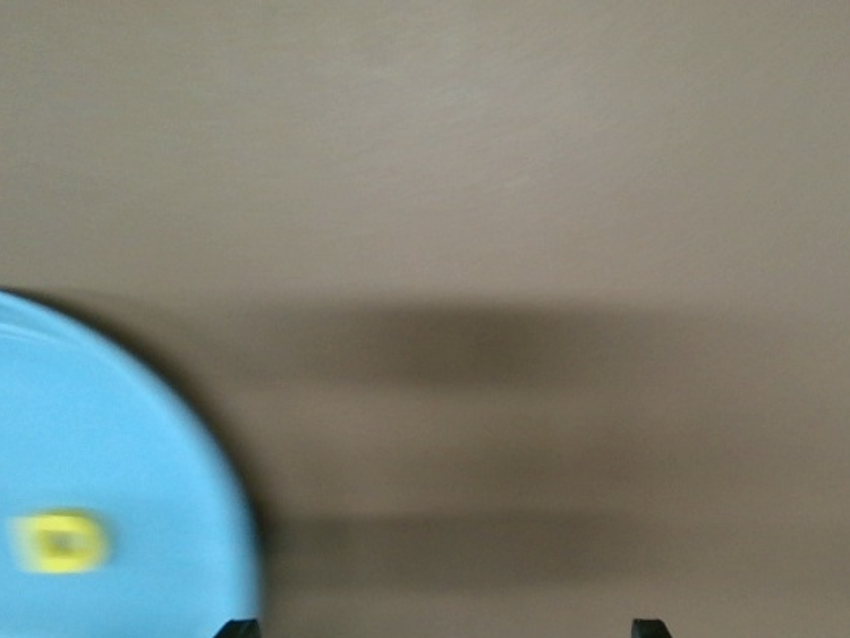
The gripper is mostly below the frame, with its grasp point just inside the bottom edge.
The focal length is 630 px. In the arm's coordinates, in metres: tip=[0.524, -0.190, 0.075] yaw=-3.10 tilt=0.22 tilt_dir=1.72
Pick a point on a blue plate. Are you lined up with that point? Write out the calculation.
Blue plate: pixel (110, 557)
Spot straight below the gripper: (454, 491)
Error right in the image ≈ -0.131 m
Error up in the image ≈ -0.019 m
Image right, in the arm's axes = (cos(yaw), sin(yaw)) = (cos(-3.10), sin(-3.10)) = (-0.999, -0.042)
Image up, in the arm's axes = (-sin(yaw), cos(yaw)) = (0.042, -0.999)
Move = error right × image right + error up × image up = -0.131 × (-0.999, -0.042) + (-0.019) × (0.042, -0.999) = (0.130, 0.024) m
Goal = tip + move = (0.524, -0.190) + (0.130, 0.024) = (0.654, -0.166) m
Distance to move = √(0.130² + 0.024²) = 0.132 m
Lined up (within 0.02 m)? 0.132 ≥ 0.02, so no
